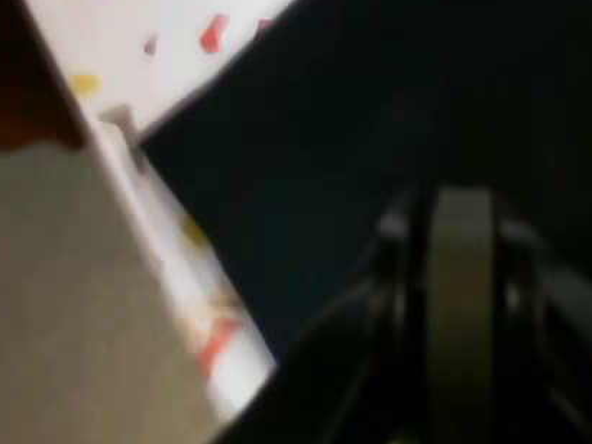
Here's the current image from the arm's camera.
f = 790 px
In the actual world, the spot at pixel <330, 49> is how far from the spot at pixel <216, 266>, in mm? About 68 mm
In the actual world, the spot at pixel <115, 324> is how far from the spot at pixel <146, 62>, in mm? About 1007 mm
In the actual world, the spot at pixel <361, 175> is how far from the spot at pixel <249, 0>, in mm? About 68 mm
What's the distance from my viewpoint to the spot at pixel <330, 49>, in mm? About 229 mm
